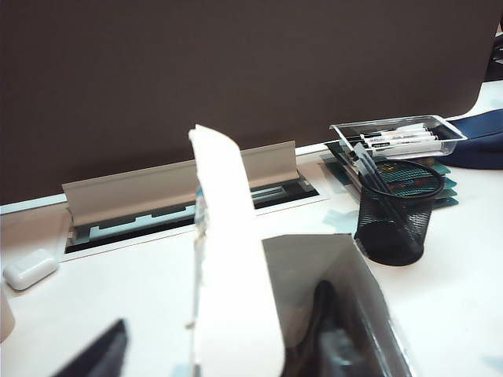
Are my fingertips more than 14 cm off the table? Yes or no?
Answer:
yes
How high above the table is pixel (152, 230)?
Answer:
0.0 cm
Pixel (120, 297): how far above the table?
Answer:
0.0 cm
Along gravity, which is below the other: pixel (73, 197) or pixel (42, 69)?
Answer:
pixel (73, 197)
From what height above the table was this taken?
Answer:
30.8 cm
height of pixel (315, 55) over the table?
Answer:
18.2 cm
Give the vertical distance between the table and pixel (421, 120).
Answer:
8.1 cm
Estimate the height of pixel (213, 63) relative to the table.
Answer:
19.0 cm
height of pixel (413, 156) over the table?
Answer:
5.9 cm
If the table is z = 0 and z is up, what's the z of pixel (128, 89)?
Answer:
17.0 cm
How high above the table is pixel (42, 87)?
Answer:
18.9 cm
